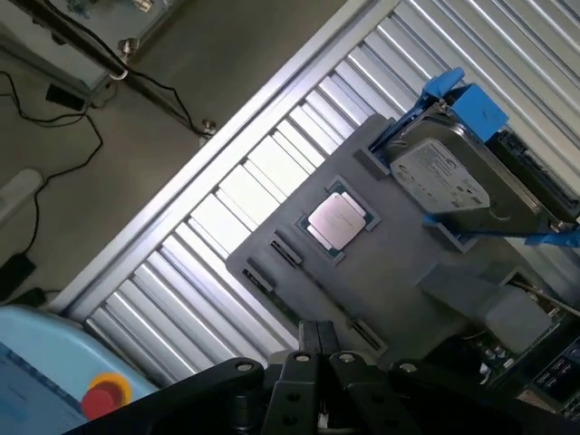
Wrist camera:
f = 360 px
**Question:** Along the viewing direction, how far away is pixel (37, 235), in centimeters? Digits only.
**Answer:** 121.2

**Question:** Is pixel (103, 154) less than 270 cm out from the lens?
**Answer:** Yes

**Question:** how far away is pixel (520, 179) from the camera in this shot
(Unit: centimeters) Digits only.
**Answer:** 19.2

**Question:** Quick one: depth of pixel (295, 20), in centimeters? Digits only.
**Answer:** 116.6

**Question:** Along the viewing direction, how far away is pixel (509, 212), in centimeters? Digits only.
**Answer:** 21.5

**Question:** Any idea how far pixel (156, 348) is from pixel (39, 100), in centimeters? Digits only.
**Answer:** 126.1

